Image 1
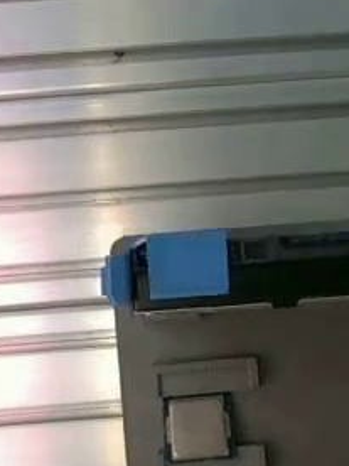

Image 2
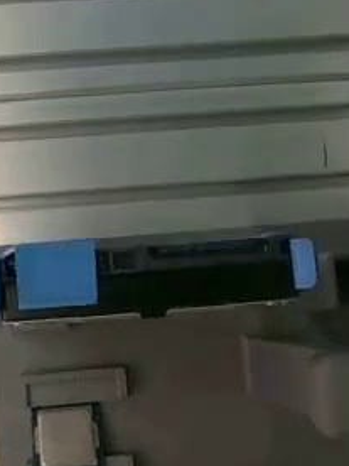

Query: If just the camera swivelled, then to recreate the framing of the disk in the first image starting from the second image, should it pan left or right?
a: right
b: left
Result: b
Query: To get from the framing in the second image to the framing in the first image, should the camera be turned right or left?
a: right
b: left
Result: b
